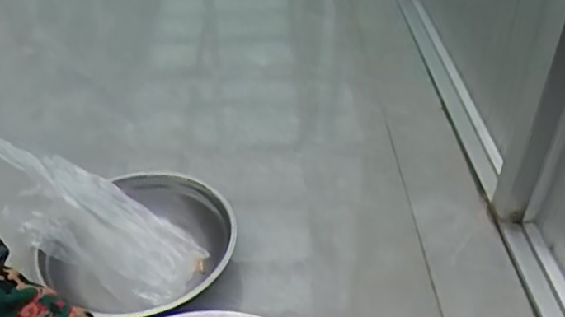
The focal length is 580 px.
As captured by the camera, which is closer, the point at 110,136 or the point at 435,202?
the point at 435,202

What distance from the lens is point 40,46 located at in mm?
1265

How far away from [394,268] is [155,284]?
330 mm

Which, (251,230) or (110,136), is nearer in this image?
(251,230)

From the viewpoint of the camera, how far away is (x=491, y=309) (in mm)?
753

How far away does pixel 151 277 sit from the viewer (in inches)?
28.57

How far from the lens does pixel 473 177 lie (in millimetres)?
966

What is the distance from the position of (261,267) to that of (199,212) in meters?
0.130

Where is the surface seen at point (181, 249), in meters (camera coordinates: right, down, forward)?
(-0.139, 0.124, 0.788)

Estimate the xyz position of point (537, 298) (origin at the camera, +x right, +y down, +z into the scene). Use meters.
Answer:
(0.348, 0.192, 0.781)

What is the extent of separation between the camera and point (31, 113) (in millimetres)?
1162

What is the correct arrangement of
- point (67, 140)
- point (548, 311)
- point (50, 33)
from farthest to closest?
point (50, 33) > point (67, 140) > point (548, 311)

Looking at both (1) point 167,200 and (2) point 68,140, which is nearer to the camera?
(1) point 167,200

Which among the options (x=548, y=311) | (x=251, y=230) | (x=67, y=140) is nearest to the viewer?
(x=548, y=311)

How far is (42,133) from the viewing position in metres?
1.131

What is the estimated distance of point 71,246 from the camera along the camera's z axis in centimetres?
75.1

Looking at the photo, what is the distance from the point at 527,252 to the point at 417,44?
1.726ft

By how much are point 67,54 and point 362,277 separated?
847 millimetres

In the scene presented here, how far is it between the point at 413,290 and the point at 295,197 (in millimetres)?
263

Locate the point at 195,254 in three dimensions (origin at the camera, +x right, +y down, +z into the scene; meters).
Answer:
(-0.121, 0.134, 0.803)

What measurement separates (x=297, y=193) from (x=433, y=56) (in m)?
0.452

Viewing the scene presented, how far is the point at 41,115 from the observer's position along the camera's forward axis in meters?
1.158

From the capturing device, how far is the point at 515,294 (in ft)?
2.522
